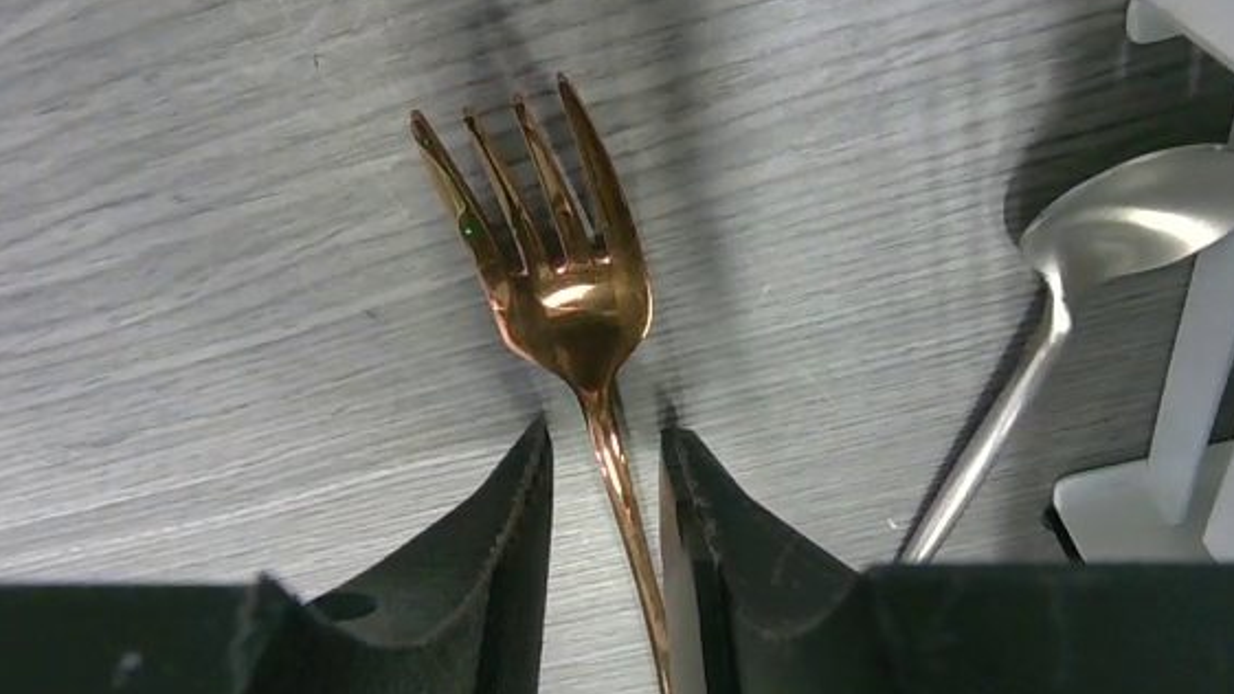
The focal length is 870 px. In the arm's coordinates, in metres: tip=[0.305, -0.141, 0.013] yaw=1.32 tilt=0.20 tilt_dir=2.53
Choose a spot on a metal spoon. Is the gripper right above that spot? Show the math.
Metal spoon: at (1164, 205)
Spot straight below the gripper: (612, 435)
Offset right in the image ≈ 0.072 m
Offset up in the image ≈ 0.052 m
Image right, in the arm's axes = (cos(yaw), sin(yaw)) = (cos(1.32), sin(1.32)) = (0.248, 0.969)
Image up, in the arm's axes = (-sin(yaw), cos(yaw)) = (-0.969, 0.248)
Move = offset right × image right + offset up × image up = 0.072 × (0.248, 0.969) + 0.052 × (-0.969, 0.248) = (-0.033, 0.083) m
Target = tip + move = (0.305, -0.141) + (-0.033, 0.083) = (0.272, -0.058) m
Distance to move = √((-0.033)² + 0.083²) = 0.089 m
Lined up (within 0.02 m)? 0.089 ≥ 0.02, so no
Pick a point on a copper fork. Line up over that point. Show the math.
Copper fork: at (574, 304)
Spot straight below the gripper: (612, 435)
Offset right in the image ≈ -0.005 m
Offset up in the image ≈ 0.033 m
Image right, in the arm's axes = (cos(yaw), sin(yaw)) = (cos(1.32), sin(1.32)) = (0.248, 0.969)
Image up, in the arm's axes = (-sin(yaw), cos(yaw)) = (-0.969, 0.248)
Move = offset right × image right + offset up × image up = -0.005 × (0.248, 0.969) + 0.033 × (-0.969, 0.248) = (-0.033, 0.003) m
Target = tip + move = (0.305, -0.141) + (-0.033, 0.003) = (0.272, -0.138) m
Distance to move = √((-0.033)² + 0.003²) = 0.033 m
Lined up already (within 0.02 m)? 0.033 ≥ 0.02, so no
